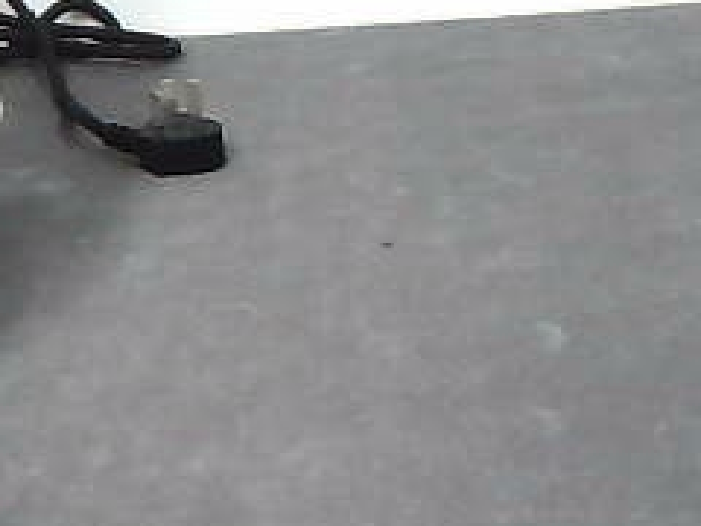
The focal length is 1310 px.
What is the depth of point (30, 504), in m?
0.36
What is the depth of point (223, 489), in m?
0.36
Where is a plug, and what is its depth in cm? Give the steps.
Location: (182, 144)
Opposite edges: (144, 127), (220, 127)
Span in the image = 220 − 144 = 76 px
Actual span ≈ 3.3 cm
Depth = focal length × actual span ÷ span in the image = 1310 × 3.3 ÷ 76 = 56.9 cm
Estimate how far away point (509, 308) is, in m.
0.45
